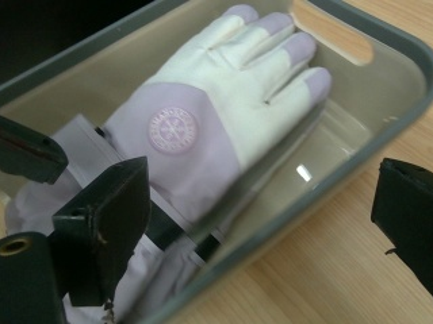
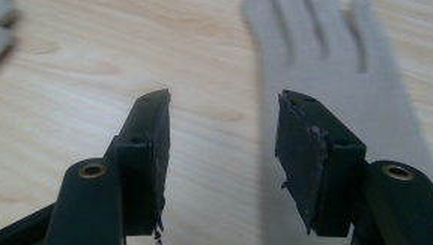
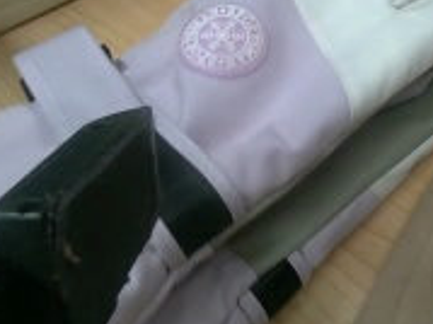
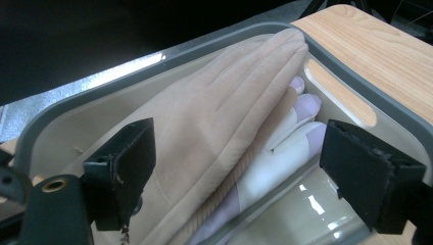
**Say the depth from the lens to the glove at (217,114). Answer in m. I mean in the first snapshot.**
0.186 meters

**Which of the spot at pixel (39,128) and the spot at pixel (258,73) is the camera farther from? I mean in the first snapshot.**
The spot at pixel (39,128)

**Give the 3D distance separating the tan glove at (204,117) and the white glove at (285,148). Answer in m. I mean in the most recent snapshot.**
0.063 meters

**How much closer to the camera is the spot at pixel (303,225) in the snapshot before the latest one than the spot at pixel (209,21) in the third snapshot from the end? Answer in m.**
0.054 meters

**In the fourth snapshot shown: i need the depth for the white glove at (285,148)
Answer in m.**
0.163 meters

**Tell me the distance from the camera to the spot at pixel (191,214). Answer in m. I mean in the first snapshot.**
0.171 meters

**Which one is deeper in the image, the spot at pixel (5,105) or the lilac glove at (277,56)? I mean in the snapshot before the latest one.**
The spot at pixel (5,105)

